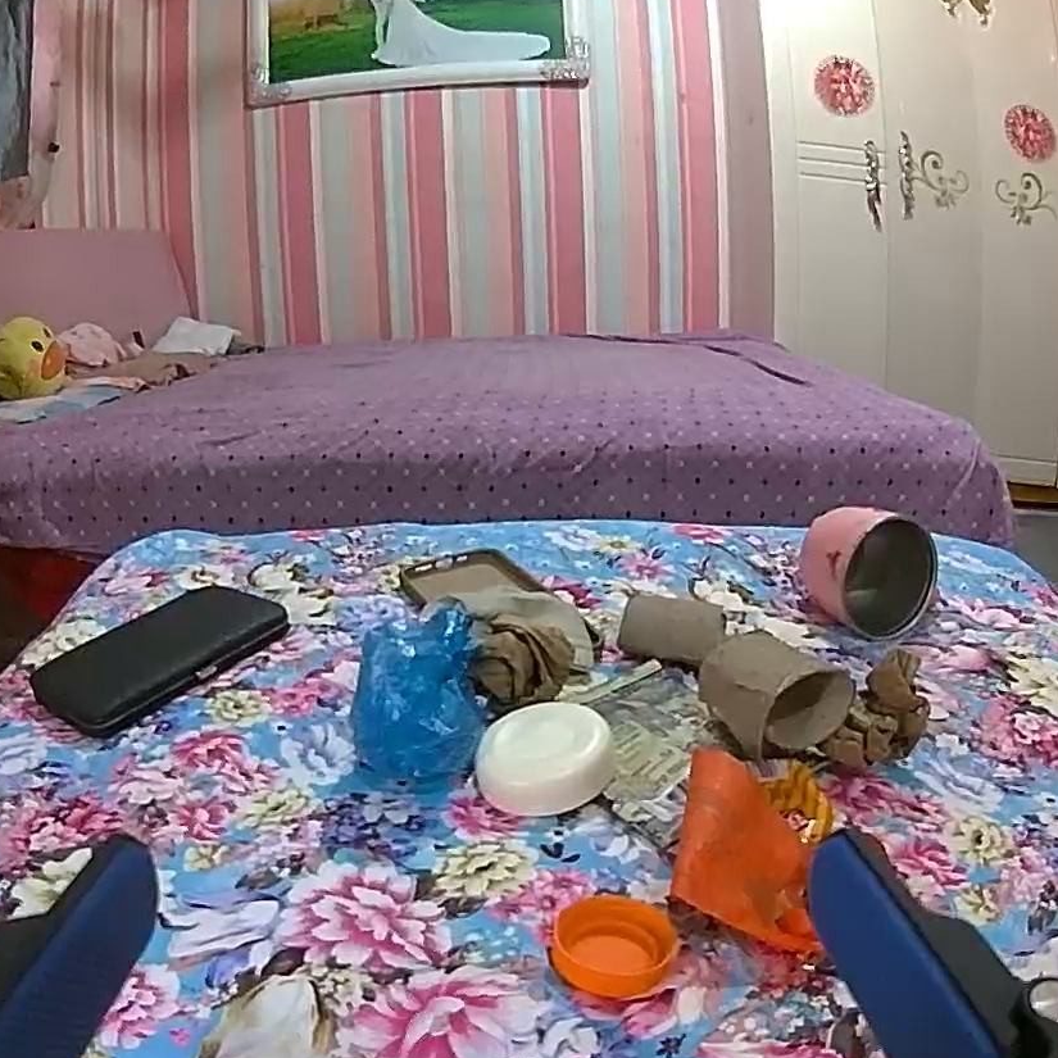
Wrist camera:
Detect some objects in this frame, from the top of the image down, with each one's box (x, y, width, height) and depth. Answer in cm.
1. pink metal cup: [800, 507, 137, 133], 47.0 cm
2. black wallet: [31, 586, 258, 150], 39.7 cm
3. cardboard tube: [618, 594, 108, 74], 42.6 cm
4. blue plastic bag: [351, 603, 134, 177], 31.0 cm
5. cardboard tube: [700, 632, 154, 127], 30.0 cm
6. crumpled brown paper: [819, 648, 111, 123], 31.1 cm
7. white round container: [476, 703, 138, 114], 32.1 cm
8. orange plastic bag: [672, 748, 151, 209], 25.1 cm
9. orange plastic lid: [550, 895, 128, 104], 24.5 cm

